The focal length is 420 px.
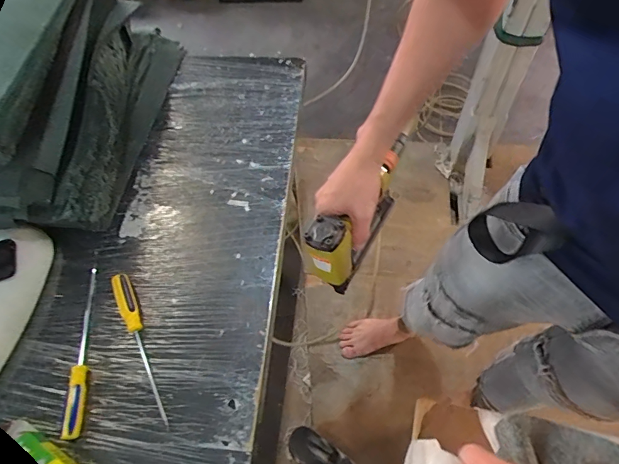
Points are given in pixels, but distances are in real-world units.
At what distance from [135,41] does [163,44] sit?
10.2 centimetres

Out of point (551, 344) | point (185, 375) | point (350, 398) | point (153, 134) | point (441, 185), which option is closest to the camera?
point (551, 344)

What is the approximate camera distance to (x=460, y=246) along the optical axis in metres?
0.548

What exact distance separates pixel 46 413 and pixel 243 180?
546 mm

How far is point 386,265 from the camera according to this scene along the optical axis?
1.298 metres

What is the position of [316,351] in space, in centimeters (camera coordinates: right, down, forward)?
(2.1, 34.2, 119.6)

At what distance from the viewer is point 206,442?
65.8 cm

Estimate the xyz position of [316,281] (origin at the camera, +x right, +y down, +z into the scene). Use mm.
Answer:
(21, 155, 1294)

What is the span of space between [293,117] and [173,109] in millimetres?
324

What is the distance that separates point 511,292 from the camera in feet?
1.576

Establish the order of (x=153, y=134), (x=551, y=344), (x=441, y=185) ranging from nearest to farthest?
(x=551, y=344) < (x=153, y=134) < (x=441, y=185)

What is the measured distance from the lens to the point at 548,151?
396mm

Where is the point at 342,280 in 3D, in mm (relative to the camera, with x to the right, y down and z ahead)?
(44, 65, 551)

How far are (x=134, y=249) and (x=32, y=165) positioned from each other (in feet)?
0.782

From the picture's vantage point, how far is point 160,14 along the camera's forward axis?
230.8cm

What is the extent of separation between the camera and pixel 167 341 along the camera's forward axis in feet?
2.437

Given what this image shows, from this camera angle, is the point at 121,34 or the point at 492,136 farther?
the point at 492,136

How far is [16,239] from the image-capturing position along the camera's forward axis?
814mm

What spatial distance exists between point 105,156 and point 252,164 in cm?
30.5

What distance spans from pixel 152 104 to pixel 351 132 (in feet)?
3.861

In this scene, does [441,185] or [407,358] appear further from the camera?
[441,185]

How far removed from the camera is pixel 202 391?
69.7 centimetres
